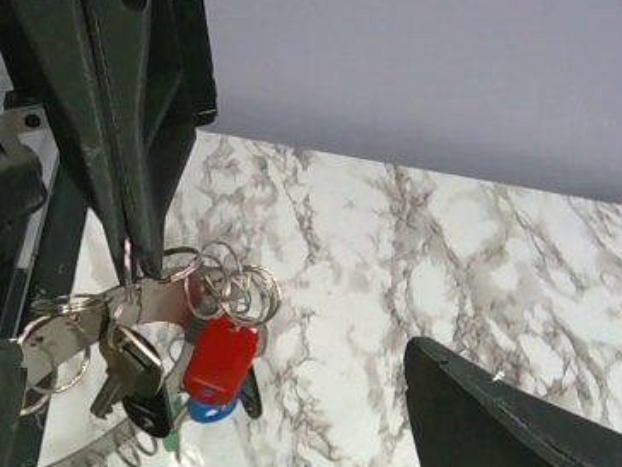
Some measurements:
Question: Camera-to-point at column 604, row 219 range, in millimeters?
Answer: 880

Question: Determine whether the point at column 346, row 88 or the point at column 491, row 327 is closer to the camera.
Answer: point at column 491, row 327

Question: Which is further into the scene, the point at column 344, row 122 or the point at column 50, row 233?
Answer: point at column 344, row 122

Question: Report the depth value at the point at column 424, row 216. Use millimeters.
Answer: 780

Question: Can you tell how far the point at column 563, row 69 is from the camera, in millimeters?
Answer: 812

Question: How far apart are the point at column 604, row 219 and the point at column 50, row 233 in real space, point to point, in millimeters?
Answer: 666

